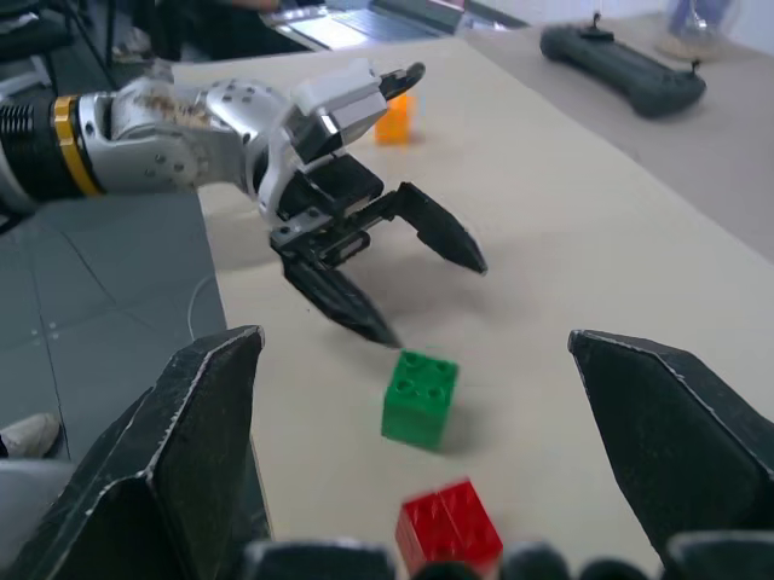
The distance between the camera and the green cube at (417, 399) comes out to 22.6 cm.
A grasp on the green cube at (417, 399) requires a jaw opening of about 3.0 cm.
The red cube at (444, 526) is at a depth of 18.8 cm.
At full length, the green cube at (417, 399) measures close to 4.4 cm.
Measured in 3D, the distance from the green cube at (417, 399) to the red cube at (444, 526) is 5.7 cm.
